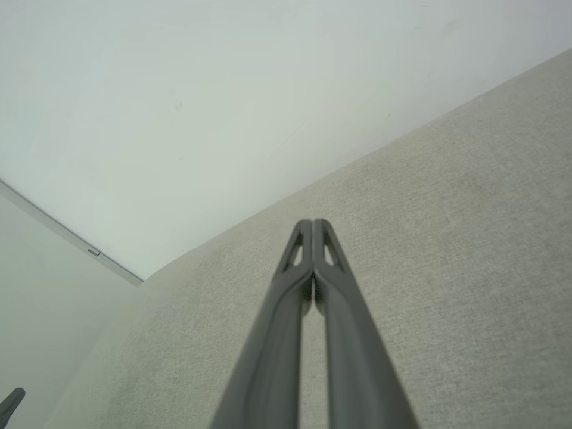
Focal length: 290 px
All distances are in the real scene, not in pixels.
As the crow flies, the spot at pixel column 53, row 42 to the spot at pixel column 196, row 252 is 559 mm.
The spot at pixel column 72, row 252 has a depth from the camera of 1027 mm.
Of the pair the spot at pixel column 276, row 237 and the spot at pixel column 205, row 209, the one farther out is the spot at pixel column 205, row 209.
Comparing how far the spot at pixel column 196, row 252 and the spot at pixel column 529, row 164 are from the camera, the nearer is the spot at pixel column 529, row 164.
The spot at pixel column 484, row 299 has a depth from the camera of 189 mm.
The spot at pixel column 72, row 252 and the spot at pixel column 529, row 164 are 1240 mm apart.
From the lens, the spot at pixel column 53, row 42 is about 648 mm away.
